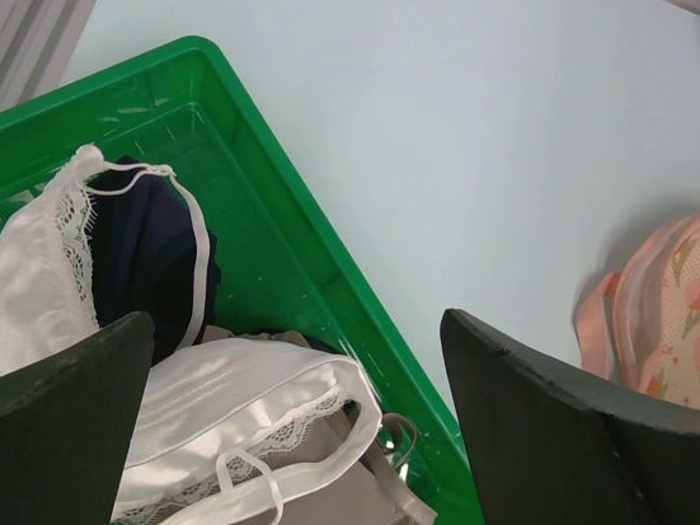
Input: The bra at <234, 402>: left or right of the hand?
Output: left
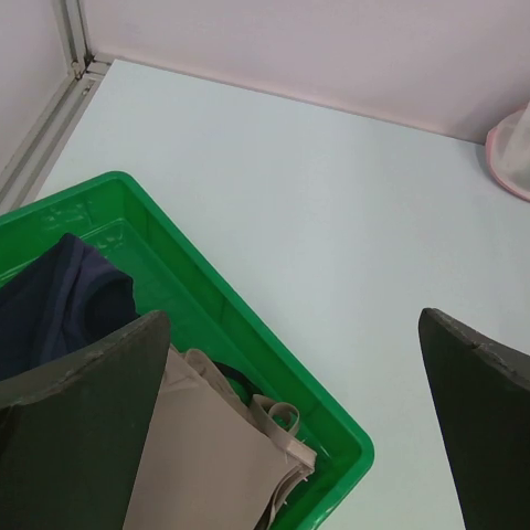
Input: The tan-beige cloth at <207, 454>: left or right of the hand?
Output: left
